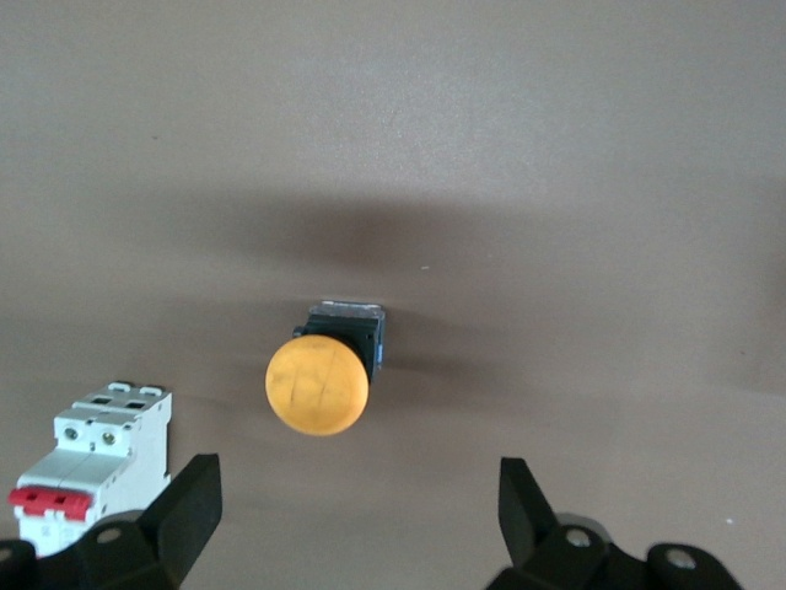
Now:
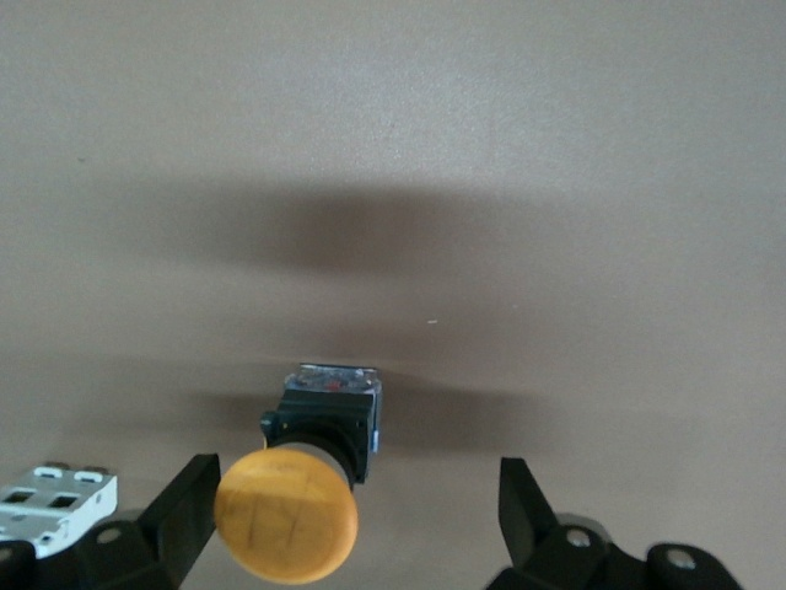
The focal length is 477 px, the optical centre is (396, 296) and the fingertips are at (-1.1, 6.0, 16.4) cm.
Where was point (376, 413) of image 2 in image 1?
[380, 332]
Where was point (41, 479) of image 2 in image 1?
[114, 392]
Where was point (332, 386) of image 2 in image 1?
[346, 313]
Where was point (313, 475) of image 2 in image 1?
[337, 352]
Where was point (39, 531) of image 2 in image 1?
[122, 421]
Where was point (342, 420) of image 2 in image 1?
[354, 332]
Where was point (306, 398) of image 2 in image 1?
[327, 319]
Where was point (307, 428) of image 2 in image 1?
[330, 333]
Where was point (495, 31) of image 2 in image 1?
[474, 40]
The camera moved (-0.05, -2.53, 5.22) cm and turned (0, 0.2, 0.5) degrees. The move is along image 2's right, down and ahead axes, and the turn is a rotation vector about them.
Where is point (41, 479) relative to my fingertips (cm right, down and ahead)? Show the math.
In image 1: (114, 392)
Lens distortion: small
Corrected for the turn = (114, 392) rotated by (0, -0.2, -0.5) degrees = (113, 395)
Disparity in y = 395 - 479 = -84 px
Pixels from centre = 395 - 296 = 99 px
Depth = (focal length * move down - pixels from centre * move ahead) / disparity = (477 * (-2.53) - 99 * 5.22) / (-84) = (-1206.81 - 516.78) / (-84) = -1723.59 / (-84) = 20.5 cm
Right of the camera ≈ -15.4 cm
Down from the camera ≈ 8.0 cm
Offset = (right, down, depth) - fingertips = (-15.4, 8.0, 20.5) - (-1.1, 6.0, 16.4) = (-14.3, 2.0, 4.1) cm
Between the fingers? no
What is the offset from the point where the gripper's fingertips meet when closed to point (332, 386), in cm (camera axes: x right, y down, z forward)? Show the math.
In image 1: (346, 313)
Lens distortion: small
Corrected for the turn = (346, 313) rotated by (0, -0.2, -0.5) degrees = (344, 313)
Disparity in y = 313 - 386 = -73 px
Pixels from centre = 313 - 296 = 17 px
Depth = (focal length * move down - pixels from centre * move ahead) / disparity = (477 * (-2.53) - 17 * 5.22) / (-73) = (-1206.81 - 88.74) / (-73) = -1295.55 / (-73) = 17.7 cm
Right of the camera = (x - centre x) * depth / focal length = (332 - 396) * 17.7 / 477 = -2.4 cm
Down from the camera = (y - centre y) * depth / focal length = (386 - 296) * 17.7 / 477 = 3.3 cm
Offset = (right, down, depth) - fingertips = (-2.4, 3.3, 17.7) - (-1.1, 6.0, 16.4) = (-1.3, -2.7, 1.3) cm
Between the fingers? no
